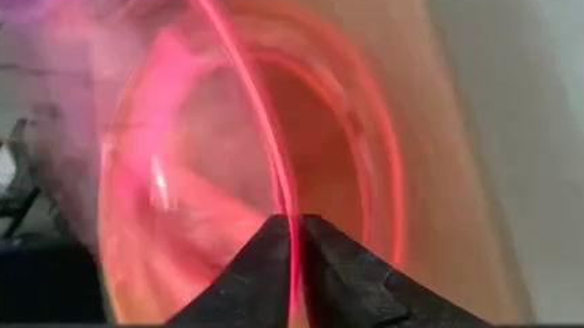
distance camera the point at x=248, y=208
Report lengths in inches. 6 inches
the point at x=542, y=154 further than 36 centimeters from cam No
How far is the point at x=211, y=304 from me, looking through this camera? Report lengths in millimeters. 63 millimeters
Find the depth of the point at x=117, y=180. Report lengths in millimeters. 176 millimeters
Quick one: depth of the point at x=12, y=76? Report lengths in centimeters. 290 centimeters
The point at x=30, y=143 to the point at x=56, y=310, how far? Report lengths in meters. 1.19 meters
